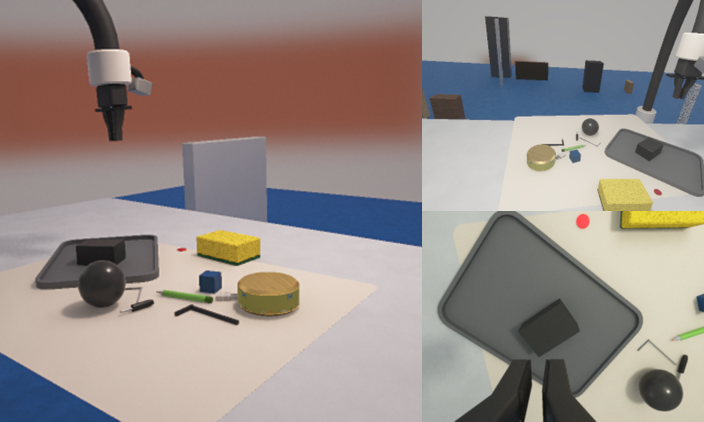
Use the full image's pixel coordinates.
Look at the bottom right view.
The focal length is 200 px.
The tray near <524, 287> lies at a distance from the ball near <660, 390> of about 10 in.
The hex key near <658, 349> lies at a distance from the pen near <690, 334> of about 2 in.
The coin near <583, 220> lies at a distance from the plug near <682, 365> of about 12 in.
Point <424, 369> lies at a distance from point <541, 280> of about 10 in.
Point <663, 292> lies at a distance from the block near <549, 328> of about 8 in.
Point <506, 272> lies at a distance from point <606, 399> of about 11 in.
